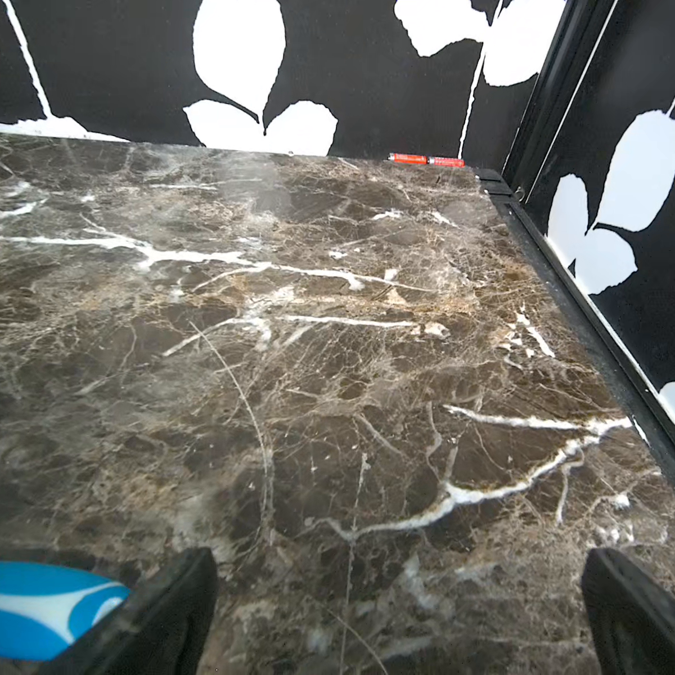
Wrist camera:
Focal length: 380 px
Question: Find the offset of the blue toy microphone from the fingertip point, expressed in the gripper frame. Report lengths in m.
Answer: Left: 0.123 m, then down: 0.037 m, then forward: 0.010 m.

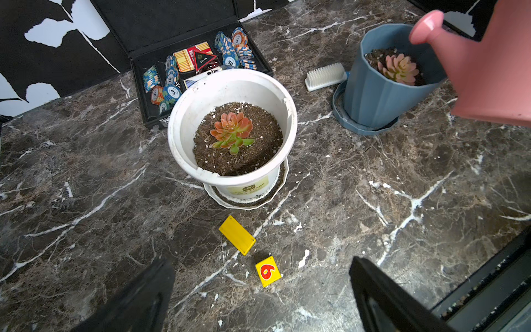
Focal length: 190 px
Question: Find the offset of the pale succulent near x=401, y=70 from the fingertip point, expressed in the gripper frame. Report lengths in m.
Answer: Right: 0.233 m, then up: 0.074 m, then forward: 0.275 m.

